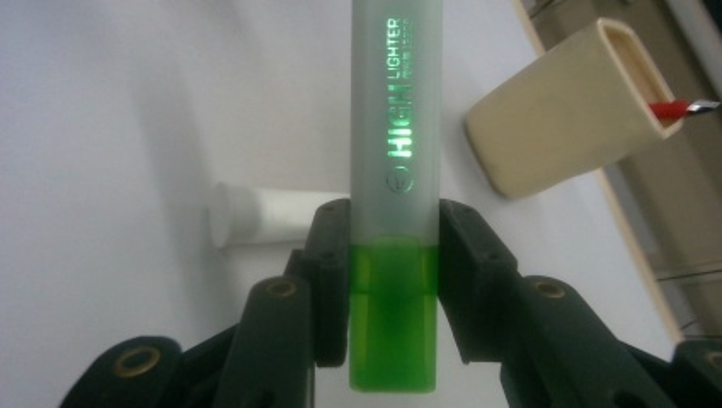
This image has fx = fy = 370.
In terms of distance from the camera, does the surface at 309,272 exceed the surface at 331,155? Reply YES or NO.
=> NO
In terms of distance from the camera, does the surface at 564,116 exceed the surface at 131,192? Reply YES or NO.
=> YES
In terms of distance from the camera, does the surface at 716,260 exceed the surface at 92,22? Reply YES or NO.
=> YES
